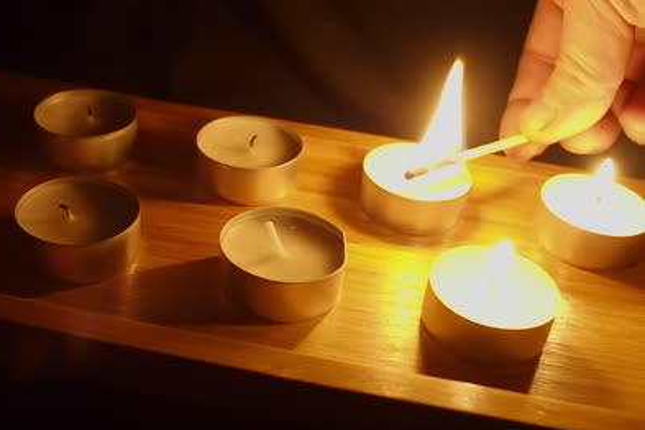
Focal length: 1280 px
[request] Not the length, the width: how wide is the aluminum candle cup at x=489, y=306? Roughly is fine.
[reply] Roughly 4 centimeters.
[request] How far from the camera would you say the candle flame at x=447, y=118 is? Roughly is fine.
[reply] Roughly 43 centimeters.
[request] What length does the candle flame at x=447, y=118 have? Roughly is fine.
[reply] Roughly 3 centimeters.
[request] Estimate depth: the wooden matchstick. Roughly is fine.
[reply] Roughly 42 centimeters.
